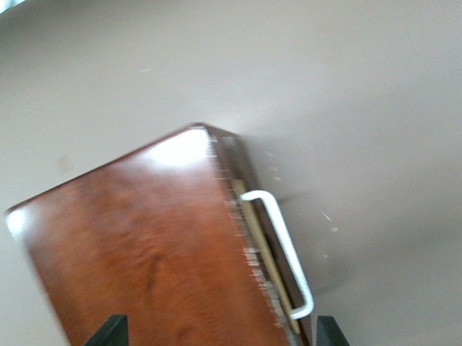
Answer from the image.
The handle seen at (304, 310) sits 246 mm from the gripper's fingertips.
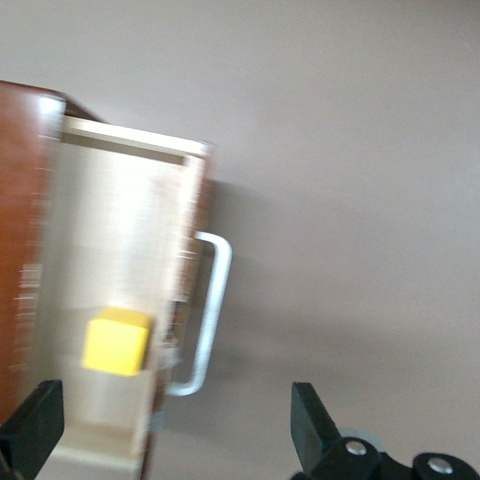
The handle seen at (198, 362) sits 384 mm from the gripper's fingertips.
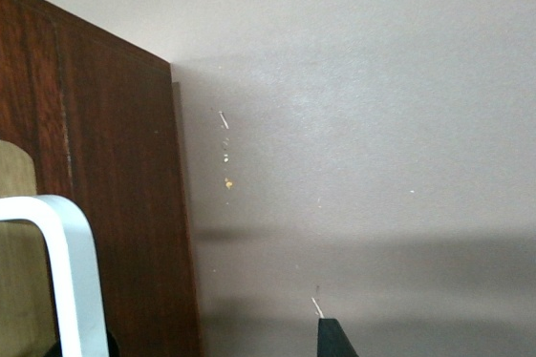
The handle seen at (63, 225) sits 82 mm from the gripper's fingertips.
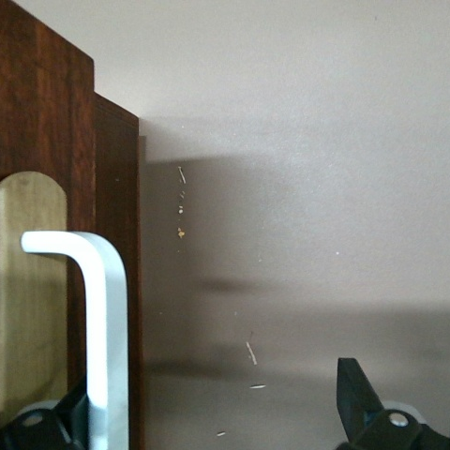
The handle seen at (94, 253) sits 82 mm from the gripper's fingertips.
